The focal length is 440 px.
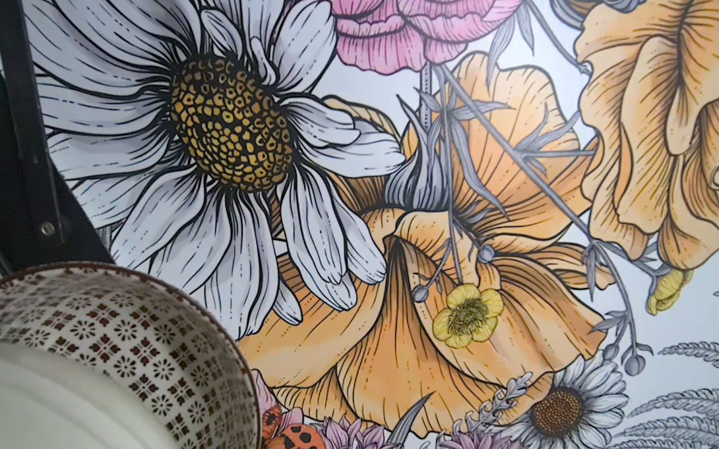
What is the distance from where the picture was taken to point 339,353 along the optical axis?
0.398 metres

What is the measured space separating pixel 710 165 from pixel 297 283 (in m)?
0.361

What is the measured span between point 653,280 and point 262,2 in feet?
1.312

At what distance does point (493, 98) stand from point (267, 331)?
0.259 meters

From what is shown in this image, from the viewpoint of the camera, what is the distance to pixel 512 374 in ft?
1.396

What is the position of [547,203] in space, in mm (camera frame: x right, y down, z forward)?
(157, -13, 399)

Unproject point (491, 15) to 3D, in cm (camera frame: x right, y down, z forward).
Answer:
(9.5, -14.0, 36.6)

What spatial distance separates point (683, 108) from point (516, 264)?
0.170 m

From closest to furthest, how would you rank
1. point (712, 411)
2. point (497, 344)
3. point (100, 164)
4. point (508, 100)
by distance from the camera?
point (100, 164)
point (508, 100)
point (497, 344)
point (712, 411)

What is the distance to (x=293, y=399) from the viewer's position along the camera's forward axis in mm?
401

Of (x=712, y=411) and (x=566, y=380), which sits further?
(x=712, y=411)

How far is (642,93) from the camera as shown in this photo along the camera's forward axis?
394 millimetres

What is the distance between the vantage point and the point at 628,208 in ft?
1.348

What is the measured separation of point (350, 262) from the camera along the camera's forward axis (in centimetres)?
38.4

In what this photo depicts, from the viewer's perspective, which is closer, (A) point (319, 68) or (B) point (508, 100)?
(A) point (319, 68)

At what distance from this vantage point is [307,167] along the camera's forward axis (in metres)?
0.365

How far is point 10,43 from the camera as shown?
0.571 ft
